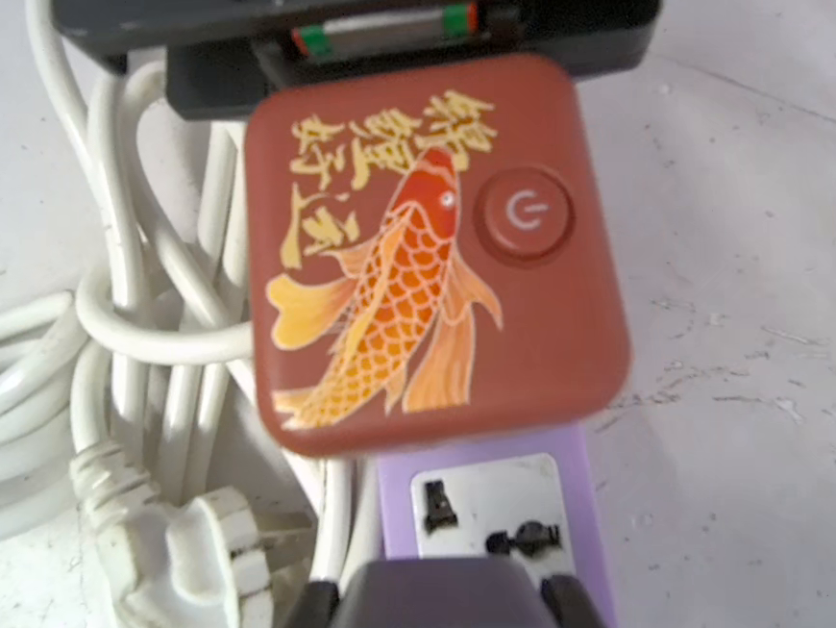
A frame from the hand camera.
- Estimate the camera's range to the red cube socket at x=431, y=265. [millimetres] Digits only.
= 94
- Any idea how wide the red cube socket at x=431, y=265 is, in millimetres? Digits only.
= 53
